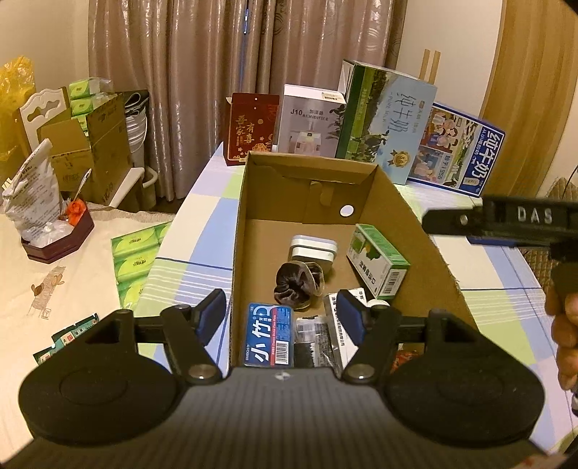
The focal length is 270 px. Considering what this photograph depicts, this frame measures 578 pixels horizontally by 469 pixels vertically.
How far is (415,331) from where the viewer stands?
0.08 m

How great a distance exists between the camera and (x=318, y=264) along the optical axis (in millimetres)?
353

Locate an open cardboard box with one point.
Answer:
[415, 231]

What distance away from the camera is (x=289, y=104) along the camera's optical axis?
518 millimetres

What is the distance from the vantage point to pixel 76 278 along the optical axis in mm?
609

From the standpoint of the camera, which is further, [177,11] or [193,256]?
[177,11]

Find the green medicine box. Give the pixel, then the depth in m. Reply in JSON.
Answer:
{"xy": [378, 263], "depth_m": 0.323}

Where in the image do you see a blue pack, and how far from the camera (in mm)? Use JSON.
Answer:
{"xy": [266, 336], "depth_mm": 268}

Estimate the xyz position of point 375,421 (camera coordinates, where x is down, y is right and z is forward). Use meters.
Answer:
(0.039, 0.019, 0.042)

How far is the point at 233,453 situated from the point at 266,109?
0.59 metres

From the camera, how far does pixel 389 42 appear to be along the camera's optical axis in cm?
112.3

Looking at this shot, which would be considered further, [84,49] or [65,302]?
[84,49]

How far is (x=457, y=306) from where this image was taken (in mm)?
213

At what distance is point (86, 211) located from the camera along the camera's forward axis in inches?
29.64

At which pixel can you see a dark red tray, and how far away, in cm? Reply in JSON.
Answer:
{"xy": [56, 245], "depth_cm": 63.1}

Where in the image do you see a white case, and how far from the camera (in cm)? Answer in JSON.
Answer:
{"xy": [313, 253], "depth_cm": 34.5}

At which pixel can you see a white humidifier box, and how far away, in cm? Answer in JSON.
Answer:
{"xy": [311, 119], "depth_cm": 54.0}

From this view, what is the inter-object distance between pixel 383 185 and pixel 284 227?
0.585ft

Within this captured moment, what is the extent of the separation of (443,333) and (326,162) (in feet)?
1.17

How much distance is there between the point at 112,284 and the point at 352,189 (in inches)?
25.29

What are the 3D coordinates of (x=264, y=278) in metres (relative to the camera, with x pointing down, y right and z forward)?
(0.069, -0.025, 0.373)

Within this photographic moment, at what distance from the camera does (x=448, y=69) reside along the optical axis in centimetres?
73.1
